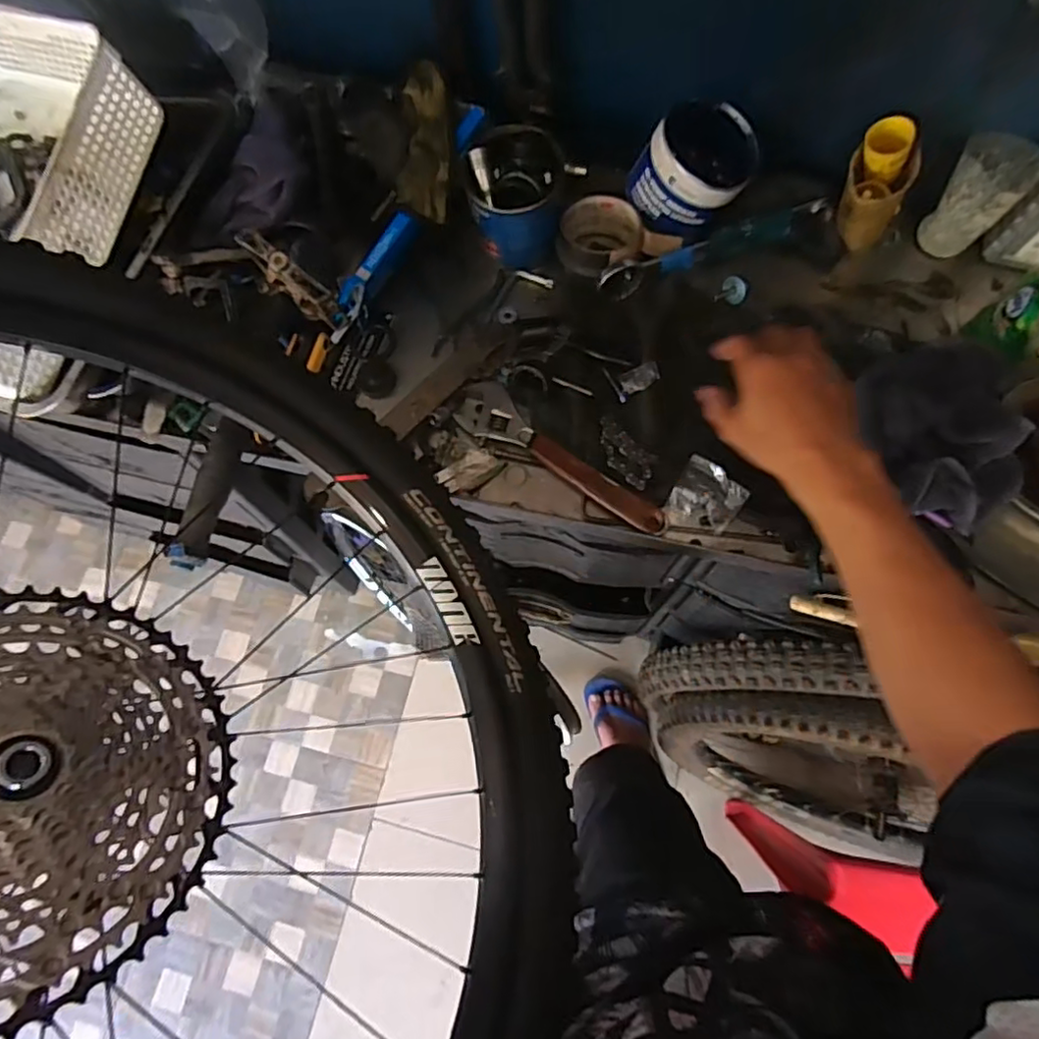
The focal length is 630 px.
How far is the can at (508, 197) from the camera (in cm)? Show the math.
Edges: (514, 124), (514, 270)
Actual span across the view ≈ 15.1 cm
Span in the image = 270 - 124 = 146 px
Distance = focal length × actual span / span in the image = 630 × 15.1 / 146 = 65.2 cm
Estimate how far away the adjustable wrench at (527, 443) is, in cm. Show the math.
Edges: (471, 393), (655, 534)
Actual span across the view ≈ 22.4 cm
Span in the image = √((655 - 471)² + (534 - 393)²) = 232 px
Distance = focal length × actual span / span in the image = 630 × 22.4 / 232 = 60.8 cm
